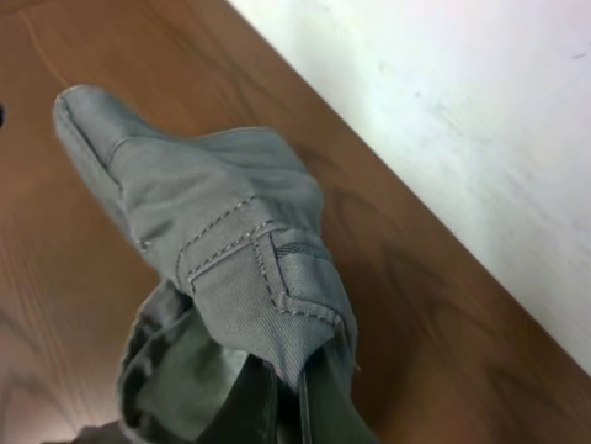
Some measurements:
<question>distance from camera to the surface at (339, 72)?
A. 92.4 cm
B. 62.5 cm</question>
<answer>B.</answer>
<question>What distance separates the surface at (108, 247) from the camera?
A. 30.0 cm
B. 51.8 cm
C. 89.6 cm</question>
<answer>B.</answer>
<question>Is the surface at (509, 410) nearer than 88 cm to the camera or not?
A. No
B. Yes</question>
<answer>B.</answer>
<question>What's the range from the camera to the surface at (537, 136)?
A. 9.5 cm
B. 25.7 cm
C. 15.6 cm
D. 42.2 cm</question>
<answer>D.</answer>
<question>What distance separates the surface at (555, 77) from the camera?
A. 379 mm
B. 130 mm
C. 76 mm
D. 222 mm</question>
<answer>A.</answer>
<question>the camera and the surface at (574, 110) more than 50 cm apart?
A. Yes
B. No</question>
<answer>B.</answer>
